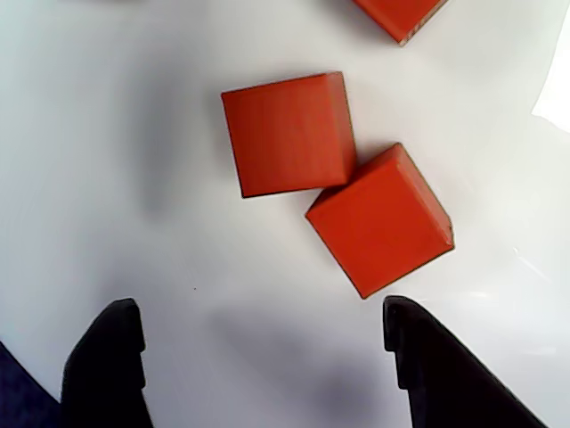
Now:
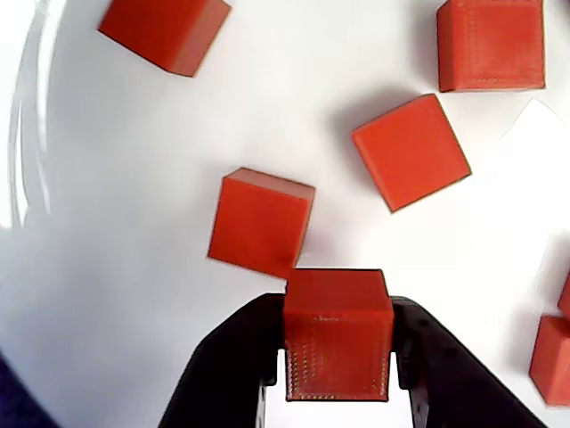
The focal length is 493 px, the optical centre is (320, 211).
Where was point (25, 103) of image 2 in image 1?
[7, 106]
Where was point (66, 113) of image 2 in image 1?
[45, 94]
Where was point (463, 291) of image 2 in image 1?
[537, 125]
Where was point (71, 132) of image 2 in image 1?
[55, 110]
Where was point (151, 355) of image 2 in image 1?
[205, 325]
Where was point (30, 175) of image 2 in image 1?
[30, 172]
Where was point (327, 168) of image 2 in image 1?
[324, 31]
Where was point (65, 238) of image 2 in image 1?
[79, 223]
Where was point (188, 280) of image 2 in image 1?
[216, 217]
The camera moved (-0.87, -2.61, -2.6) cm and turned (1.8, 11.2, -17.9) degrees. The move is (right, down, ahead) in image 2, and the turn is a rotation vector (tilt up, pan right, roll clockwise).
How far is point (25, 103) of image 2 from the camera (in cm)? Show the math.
Same point in image 1: (7, 106)
Lens distortion: too large to triangulate
Depth ≈ 12.4 cm
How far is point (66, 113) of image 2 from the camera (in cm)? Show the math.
Same point in image 1: (45, 94)
Lens distortion: too large to triangulate
Depth ≈ 12.5 cm
